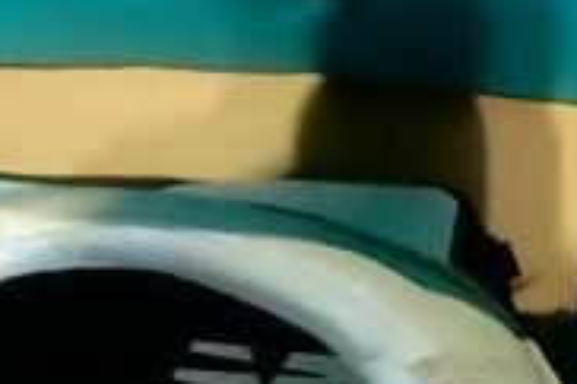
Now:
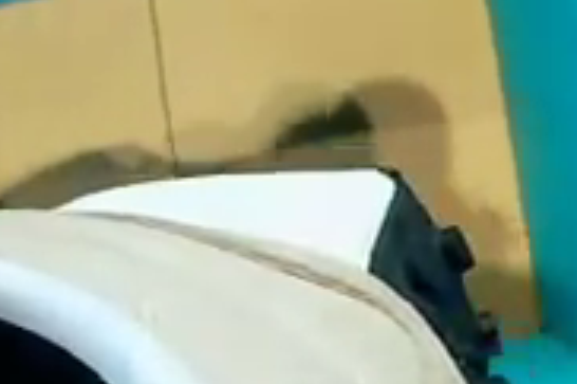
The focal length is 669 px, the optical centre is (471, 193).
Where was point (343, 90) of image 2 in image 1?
out of view
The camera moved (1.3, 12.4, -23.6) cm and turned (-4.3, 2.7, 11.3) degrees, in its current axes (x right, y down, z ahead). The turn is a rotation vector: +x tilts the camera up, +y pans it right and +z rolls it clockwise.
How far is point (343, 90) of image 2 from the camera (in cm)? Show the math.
Match in image 1: out of view, so can't triangulate
Depth ≈ 39.9 cm
